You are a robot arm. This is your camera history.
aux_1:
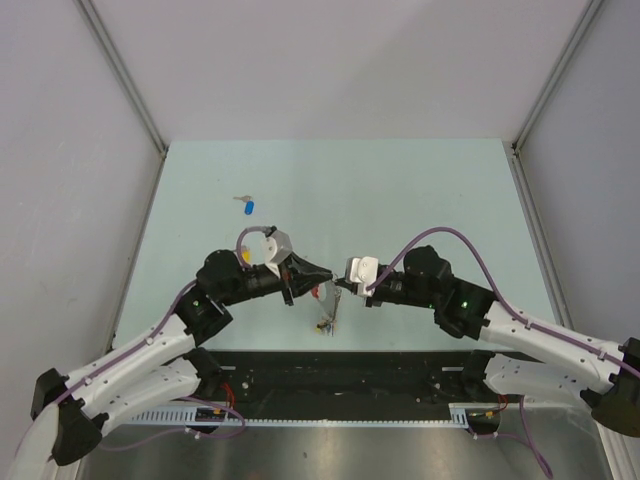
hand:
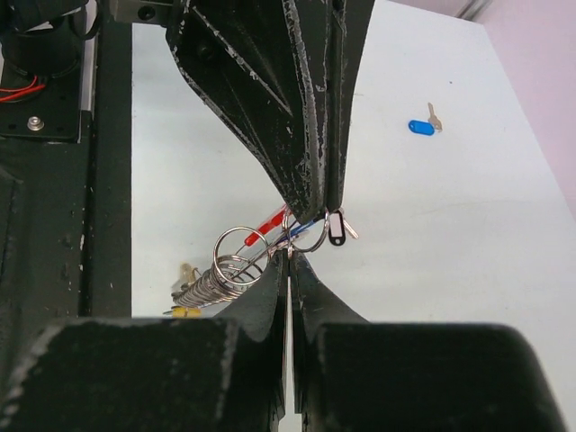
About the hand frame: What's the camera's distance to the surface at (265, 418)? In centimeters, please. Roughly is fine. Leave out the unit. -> 7
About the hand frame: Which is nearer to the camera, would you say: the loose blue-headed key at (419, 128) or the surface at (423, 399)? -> surface at (423, 399)
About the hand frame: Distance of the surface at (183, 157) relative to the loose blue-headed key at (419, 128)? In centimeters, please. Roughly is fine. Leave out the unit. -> 36
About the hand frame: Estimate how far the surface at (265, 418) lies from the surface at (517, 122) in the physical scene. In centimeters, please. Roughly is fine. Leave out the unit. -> 75
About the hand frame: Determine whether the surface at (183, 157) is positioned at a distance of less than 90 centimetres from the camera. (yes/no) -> Yes
